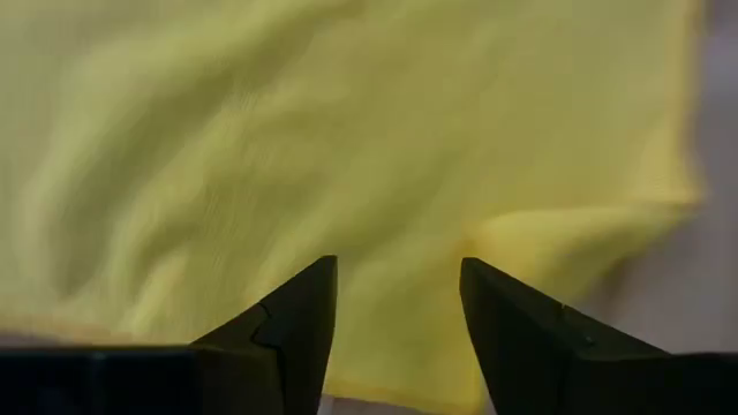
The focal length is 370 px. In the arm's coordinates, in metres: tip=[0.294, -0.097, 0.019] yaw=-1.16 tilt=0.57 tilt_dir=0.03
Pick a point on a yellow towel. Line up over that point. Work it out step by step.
Yellow towel: pixel (242, 137)
Spot straight below the gripper: (376, 276)
Offset right in the image: about -0.052 m
Offset up in the image: about 0.051 m
Image right, in the arm's axes = (cos(yaw), sin(yaw)) = (cos(-1.16), sin(-1.16)) = (0.399, -0.917)
Image up, in the arm's axes = (-sin(yaw), cos(yaw)) = (0.917, 0.399)
Move = offset right * image right + offset up * image up = -0.052 * (0.399, -0.917) + 0.051 * (0.917, 0.399) = (0.026, 0.068) m
Goal = tip + move = (0.294, -0.097) + (0.026, 0.068) = (0.320, -0.029) m
Distance to move = sqrt(0.026^2 + 0.068^2) = 0.073 m
Already lined up (within 0.02 m)? 0.073 >= 0.02, so no
